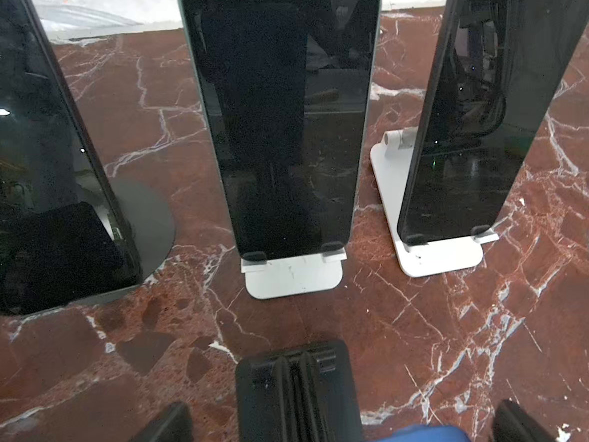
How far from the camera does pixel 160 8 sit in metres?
0.360

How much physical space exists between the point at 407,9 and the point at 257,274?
32.8 centimetres

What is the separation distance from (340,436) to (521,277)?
175mm

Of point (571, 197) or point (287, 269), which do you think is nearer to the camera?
point (287, 269)

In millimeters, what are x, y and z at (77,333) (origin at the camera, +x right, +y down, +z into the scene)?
(-130, 65, 225)

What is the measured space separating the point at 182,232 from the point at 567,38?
0.249m

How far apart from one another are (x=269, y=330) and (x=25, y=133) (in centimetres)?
15.5

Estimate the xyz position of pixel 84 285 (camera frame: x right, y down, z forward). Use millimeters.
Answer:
(-110, 33, 197)

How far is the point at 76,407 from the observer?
20.8 centimetres

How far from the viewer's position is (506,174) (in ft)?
0.619

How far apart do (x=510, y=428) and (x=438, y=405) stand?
14.7cm

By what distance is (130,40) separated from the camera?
331mm

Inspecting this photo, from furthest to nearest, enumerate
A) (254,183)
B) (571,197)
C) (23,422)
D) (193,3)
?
(571,197) > (23,422) > (254,183) > (193,3)

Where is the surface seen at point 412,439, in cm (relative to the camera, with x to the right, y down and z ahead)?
(2.4, 4.2, 6.5)

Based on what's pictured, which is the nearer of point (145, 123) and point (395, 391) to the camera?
point (395, 391)

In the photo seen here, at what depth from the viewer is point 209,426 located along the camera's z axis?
0.663 ft

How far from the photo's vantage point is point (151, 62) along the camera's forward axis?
32.1 cm

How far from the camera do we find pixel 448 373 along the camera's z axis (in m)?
0.211

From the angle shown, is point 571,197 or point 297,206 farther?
point 571,197

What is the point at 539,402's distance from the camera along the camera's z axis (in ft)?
0.661

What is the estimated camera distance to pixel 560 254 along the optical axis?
0.245 meters

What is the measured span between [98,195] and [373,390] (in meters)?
0.186

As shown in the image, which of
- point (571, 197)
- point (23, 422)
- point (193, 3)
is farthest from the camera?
point (571, 197)
